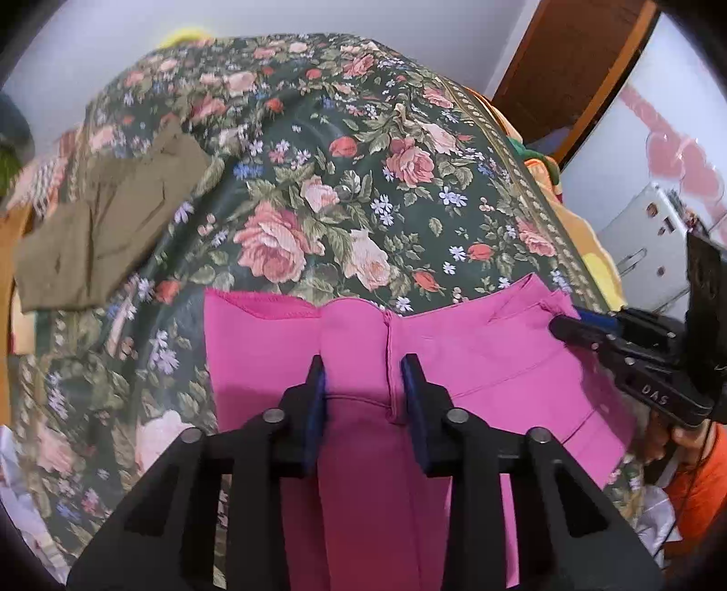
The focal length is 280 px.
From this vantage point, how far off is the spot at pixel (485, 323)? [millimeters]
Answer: Roughly 176 millimeters
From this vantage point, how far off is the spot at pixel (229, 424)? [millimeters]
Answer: Roughly 97 millimeters
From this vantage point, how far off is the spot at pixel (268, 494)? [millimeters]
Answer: Roughly 48 millimeters
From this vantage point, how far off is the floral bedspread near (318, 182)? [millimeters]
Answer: Roughly 214 millimeters
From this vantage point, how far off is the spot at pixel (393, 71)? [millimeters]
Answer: Roughly 310 millimeters
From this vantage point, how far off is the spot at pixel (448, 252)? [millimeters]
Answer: Roughly 229 millimeters
